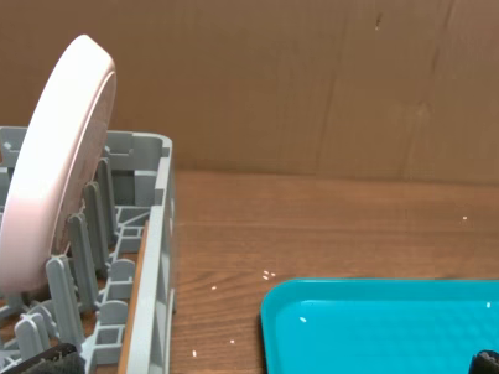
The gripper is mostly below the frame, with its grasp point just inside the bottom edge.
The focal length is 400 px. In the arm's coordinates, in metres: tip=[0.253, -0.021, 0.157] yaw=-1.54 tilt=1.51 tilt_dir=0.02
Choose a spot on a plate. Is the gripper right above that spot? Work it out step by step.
Plate: at (60, 173)
Going straight down, the gripper lands: below the image
Gap right in the image ~ -0.118 m
Gap up in the image ~ 0.141 m
Image right, in the arm's axes = (cos(yaw), sin(yaw)) = (cos(-1.54), sin(-1.54)) = (0.031, -1.000)
Image up, in the arm's axes = (-sin(yaw), cos(yaw)) = (1.000, 0.031)
Move = gap right * image right + gap up * image up = -0.118 * (0.031, -1.000) + 0.141 * (1.000, 0.031) = (0.137, 0.122) m
New position = tip + move = (0.253, -0.021) + (0.137, 0.122) = (0.390, 0.101) m
Distance to move = sqrt(0.137**2 + 0.122**2) = 0.183 m
Lined up (within 0.02 m)? 0.183 >= 0.02, so no
